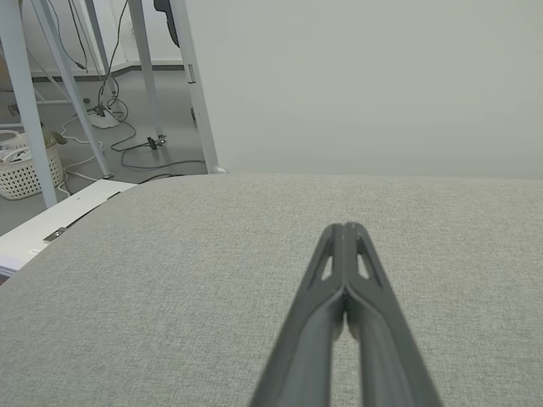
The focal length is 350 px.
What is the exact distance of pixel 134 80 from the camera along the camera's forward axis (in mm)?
2689

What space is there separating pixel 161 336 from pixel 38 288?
152 mm

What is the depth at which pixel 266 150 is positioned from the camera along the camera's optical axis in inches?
29.46

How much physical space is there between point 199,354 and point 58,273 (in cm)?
19.2

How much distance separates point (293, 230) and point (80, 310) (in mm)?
192

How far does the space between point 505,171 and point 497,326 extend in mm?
509

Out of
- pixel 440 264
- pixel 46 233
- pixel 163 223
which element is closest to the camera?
pixel 440 264

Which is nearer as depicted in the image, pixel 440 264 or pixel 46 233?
pixel 440 264

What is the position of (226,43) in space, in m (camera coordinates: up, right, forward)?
(0.288, -0.077, 0.655)

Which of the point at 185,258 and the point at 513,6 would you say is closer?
the point at 185,258

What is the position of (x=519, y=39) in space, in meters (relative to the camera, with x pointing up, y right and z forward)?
(0.264, 0.391, 0.498)

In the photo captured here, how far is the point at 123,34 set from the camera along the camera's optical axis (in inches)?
102.99

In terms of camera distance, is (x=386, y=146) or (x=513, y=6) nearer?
(x=513, y=6)

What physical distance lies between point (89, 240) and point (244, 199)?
17.0 cm

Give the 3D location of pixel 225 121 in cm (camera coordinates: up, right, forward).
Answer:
(16.8, -8.9, 74.3)

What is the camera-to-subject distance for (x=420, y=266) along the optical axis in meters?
0.284

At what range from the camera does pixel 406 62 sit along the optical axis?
0.572 metres

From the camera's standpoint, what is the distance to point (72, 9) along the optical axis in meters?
2.256

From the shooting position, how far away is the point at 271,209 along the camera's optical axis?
1.297 feet

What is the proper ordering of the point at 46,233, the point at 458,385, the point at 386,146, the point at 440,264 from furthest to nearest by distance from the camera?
the point at 46,233 > the point at 386,146 > the point at 440,264 > the point at 458,385

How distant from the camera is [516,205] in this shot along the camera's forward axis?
13.60 inches

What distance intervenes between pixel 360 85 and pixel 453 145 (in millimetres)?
209

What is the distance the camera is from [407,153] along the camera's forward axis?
65.6 centimetres
